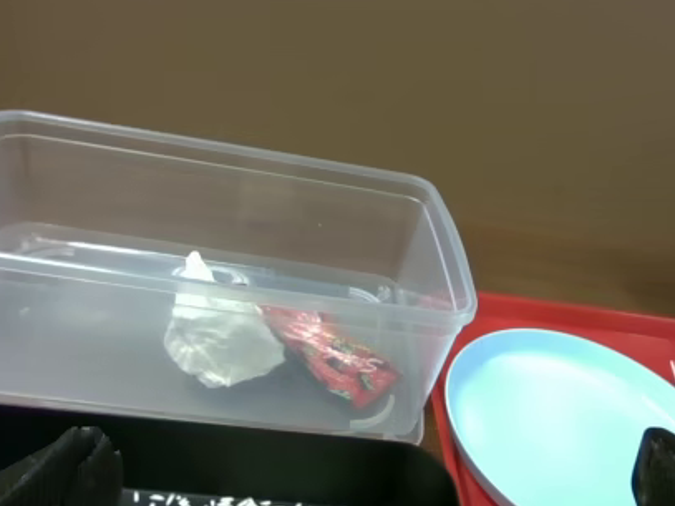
Could you check which is nearer to the camera, the point at (626, 359) or the crumpled white tissue seen at (213, 339)?
=> crumpled white tissue seen at (213, 339)
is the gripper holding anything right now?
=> no, the gripper's fingers are apart with nothing held between them.
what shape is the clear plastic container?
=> rectangular with rounded corners
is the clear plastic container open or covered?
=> open, no lid on
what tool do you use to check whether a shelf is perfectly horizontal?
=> a spirit level
Find the depth of the red printed wrapper seen at (332, 359). (in inches)
=> 10.9
